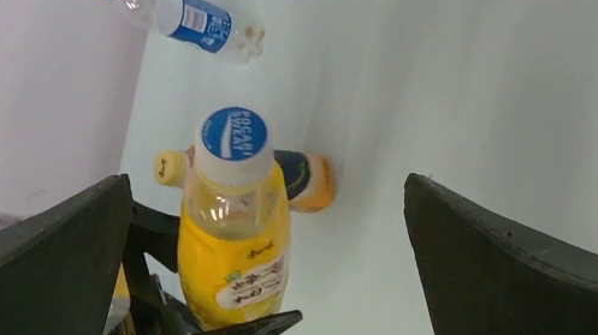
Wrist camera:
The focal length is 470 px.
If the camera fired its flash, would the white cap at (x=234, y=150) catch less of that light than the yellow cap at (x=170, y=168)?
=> no
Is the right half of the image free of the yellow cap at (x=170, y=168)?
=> yes
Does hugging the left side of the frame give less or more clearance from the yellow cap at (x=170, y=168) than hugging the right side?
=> less
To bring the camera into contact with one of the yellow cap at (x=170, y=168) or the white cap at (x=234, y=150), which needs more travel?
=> the yellow cap
